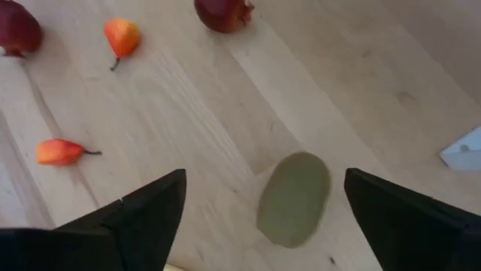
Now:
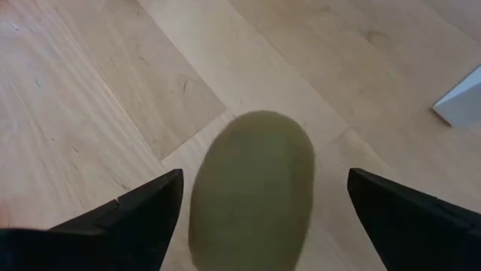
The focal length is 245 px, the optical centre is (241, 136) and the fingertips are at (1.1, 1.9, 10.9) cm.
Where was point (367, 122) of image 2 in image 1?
[392, 160]
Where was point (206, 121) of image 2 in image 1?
[285, 152]
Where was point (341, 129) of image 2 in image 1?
[373, 163]
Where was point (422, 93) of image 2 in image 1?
[433, 142]
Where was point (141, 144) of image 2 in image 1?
[243, 164]
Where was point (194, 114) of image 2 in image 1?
[278, 147]
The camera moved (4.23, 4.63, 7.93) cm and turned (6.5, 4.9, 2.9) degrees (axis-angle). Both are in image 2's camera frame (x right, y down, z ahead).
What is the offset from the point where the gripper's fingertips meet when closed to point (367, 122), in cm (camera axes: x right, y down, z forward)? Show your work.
In image 1: (392, 160)
Lens distortion: small
Corrected for the turn = (392, 160) rotated by (-6.5, -4.9, -2.9) degrees = (368, 180)
Disparity in y = 180 - 122 = 58 px
Pixels from centre = 180 - 136 = 44 px
Depth = (focal length × move down - pixels from centre × move ahead) / disparity = (245 × 4.63 - 44 × 7.93) / 58 = (1134.35 - 348.92) / 58 = 785.43 / 58 = 13.5 cm
Right of the camera = (x - centre x) × depth / focal length = (367 - 241) × 13.5 / 245 = 6.9 cm
Down from the camera = (y - centre y) × depth / focal length = (122 - 136) × 13.5 / 245 = -0.8 cm
From the fingertips = (right, down, depth) - fingertips = (6.9, -0.8, 13.5) - (1.1, 1.9, 10.9) = (5.8, -2.7, 2.6) cm
Would closing now pinch that exact spot? no
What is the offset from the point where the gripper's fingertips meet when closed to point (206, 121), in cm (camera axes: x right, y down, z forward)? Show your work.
In image 1: (285, 152)
Lens distortion: small
Corrected for the turn = (285, 152) rotated by (-6.5, -4.9, -2.9) degrees = (266, 178)
Disparity in x = 266 - 206 = 60 px
Pixels from centre = 266 - 241 = 25 px
Depth = (focal length × move right - pixels from centre × move ahead) / disparity = (245 × 4.23 - 25 × 7.93) / 60 = (1036.35 - 198.25) / 60 = 838.1 / 60 = 14.0 cm
Right of the camera = (x - centre x) × depth / focal length = (206 - 241) × 14.0 / 245 = -2.0 cm
Down from the camera = (y - centre y) × depth / focal length = (121 - 136) × 14.0 / 245 = -0.9 cm
From the fingertips = (right, down, depth) - fingertips = (-2.0, -0.9, 14.0) - (1.1, 1.9, 10.9) = (-3.1, -2.8, 3.1) cm
Would closing now pinch that exact spot? no
